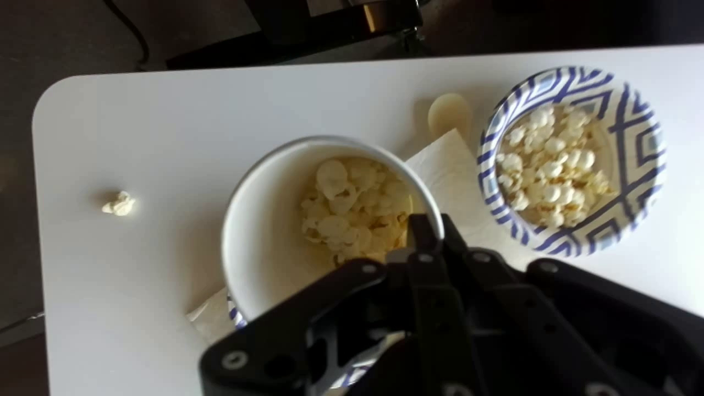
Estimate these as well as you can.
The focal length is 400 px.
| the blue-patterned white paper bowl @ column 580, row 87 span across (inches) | 6 |
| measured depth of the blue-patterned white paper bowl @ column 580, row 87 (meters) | 0.33 |
